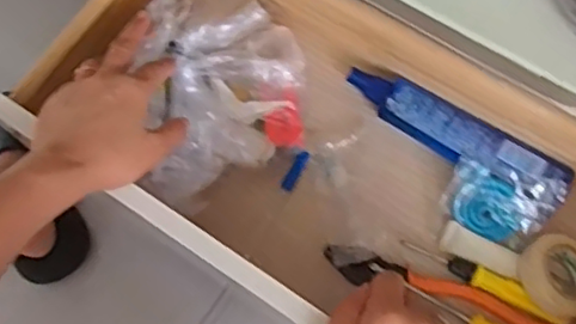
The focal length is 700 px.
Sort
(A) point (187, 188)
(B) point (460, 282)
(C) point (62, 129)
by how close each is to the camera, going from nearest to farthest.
(C) point (62, 129) → (A) point (187, 188) → (B) point (460, 282)

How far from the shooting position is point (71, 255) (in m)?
0.838

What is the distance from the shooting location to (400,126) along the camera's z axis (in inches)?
24.15

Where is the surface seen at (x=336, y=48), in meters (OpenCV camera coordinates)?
(0.045, -0.107, 0.653)

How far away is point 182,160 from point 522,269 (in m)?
0.289

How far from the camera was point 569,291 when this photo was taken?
22.92 inches

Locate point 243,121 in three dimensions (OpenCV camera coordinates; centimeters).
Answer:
(-3.9, -3.5, 60.0)

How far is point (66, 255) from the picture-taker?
0.834 meters

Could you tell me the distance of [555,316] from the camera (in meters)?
0.565

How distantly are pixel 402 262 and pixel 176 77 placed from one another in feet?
0.799

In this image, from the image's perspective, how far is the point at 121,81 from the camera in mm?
497

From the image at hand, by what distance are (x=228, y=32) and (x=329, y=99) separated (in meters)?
0.115

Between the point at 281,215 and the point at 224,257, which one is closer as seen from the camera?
the point at 224,257

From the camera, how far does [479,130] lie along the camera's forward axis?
597 millimetres

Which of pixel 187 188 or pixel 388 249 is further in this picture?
pixel 388 249

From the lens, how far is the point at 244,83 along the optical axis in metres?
0.604

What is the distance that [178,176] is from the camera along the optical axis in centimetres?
53.2

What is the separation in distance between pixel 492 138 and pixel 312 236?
0.174 metres

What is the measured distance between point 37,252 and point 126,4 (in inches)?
12.47

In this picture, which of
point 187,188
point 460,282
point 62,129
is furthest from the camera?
point 460,282

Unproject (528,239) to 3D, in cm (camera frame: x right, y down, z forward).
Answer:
(20.0, 6.4, 58.9)

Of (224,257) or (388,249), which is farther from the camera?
(388,249)
